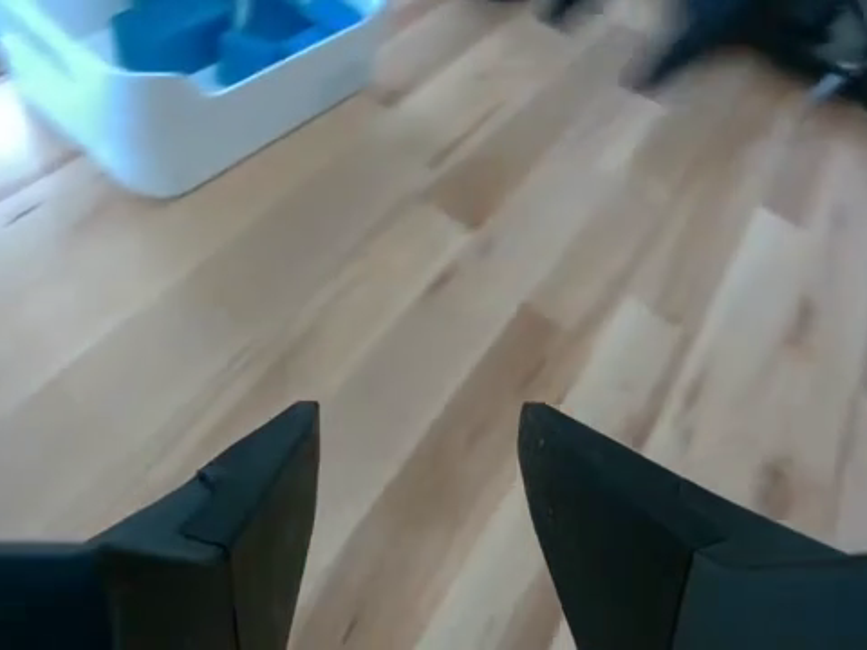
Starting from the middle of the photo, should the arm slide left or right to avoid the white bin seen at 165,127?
right
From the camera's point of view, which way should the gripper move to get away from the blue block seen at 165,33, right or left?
right
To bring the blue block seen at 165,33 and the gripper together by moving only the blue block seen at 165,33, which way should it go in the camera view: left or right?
right
